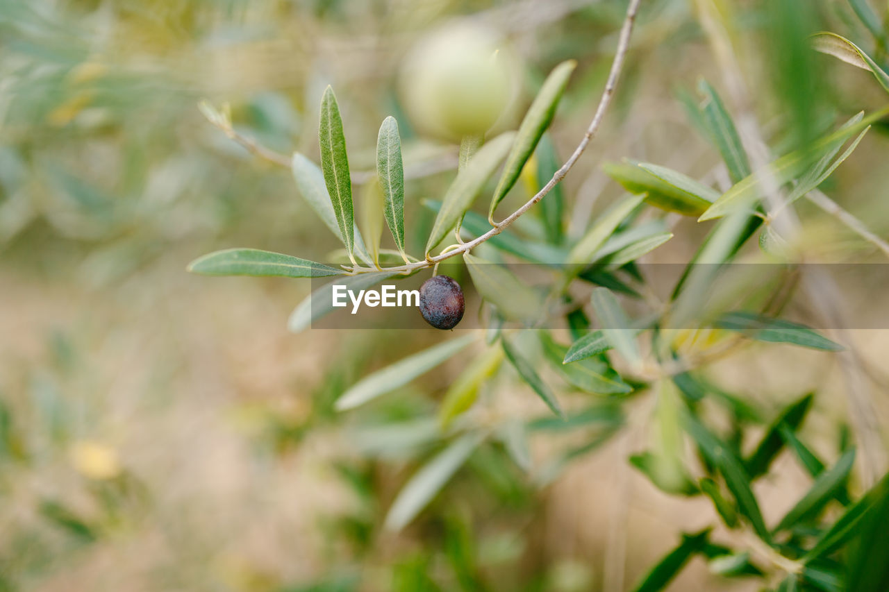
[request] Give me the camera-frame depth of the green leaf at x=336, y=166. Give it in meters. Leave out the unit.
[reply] 0.156
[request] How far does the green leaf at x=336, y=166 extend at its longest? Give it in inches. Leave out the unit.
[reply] 1.8
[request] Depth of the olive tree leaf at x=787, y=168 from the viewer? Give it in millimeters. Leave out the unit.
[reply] 154
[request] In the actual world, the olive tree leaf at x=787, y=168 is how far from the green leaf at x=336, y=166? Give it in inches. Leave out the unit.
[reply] 4.8
